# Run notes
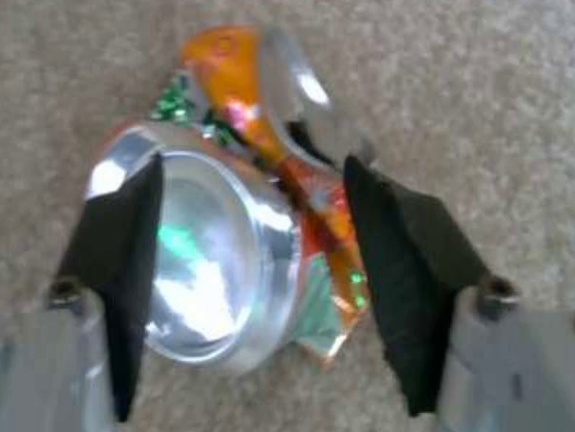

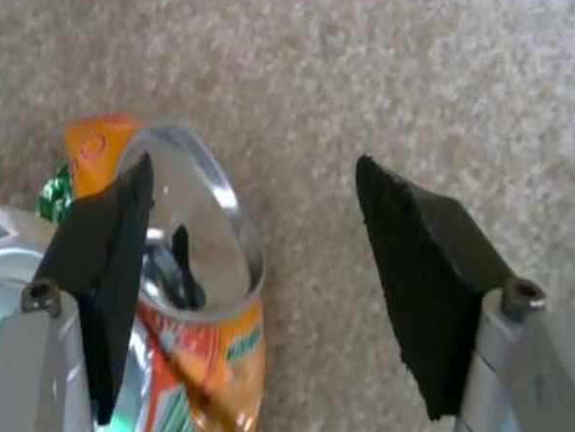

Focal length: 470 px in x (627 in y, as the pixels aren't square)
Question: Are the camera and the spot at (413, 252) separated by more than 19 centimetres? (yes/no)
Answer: No

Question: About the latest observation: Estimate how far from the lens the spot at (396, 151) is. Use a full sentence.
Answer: Looking through the camera, the spot at (396, 151) is about 19.6 centimetres away.

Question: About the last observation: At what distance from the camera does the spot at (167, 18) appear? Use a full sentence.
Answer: The z-distance from the camera to the spot at (167, 18) is 18.4 centimetres.

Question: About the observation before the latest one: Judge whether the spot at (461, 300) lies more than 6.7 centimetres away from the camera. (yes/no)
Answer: Yes

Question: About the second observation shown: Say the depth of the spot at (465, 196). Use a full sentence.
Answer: Seen from the camera, the spot at (465, 196) lies at a depth of 19.9 centimetres.

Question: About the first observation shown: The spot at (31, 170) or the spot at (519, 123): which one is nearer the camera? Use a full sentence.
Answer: Looking at the spot at (31, 170) and the spot at (519, 123), what sits nearer the lens is the spot at (31, 170).

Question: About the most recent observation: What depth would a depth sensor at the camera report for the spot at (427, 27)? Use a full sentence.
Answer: The camera is separated from the spot at (427, 27) by 21.7 centimetres.

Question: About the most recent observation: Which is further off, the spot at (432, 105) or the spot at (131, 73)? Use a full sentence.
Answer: Comparing the spot at (432, 105) with the spot at (131, 73), the object at greater depth is the spot at (432, 105).

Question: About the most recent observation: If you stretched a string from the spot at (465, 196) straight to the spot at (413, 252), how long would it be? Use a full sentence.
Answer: The spot at (465, 196) and the spot at (413, 252) sit about 10.4 centimetres from each other.

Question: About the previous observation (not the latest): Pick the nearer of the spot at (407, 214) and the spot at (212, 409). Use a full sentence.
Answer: When the spot at (407, 214) and the spot at (212, 409) are compared by distance to the camera, the closer is the spot at (407, 214).

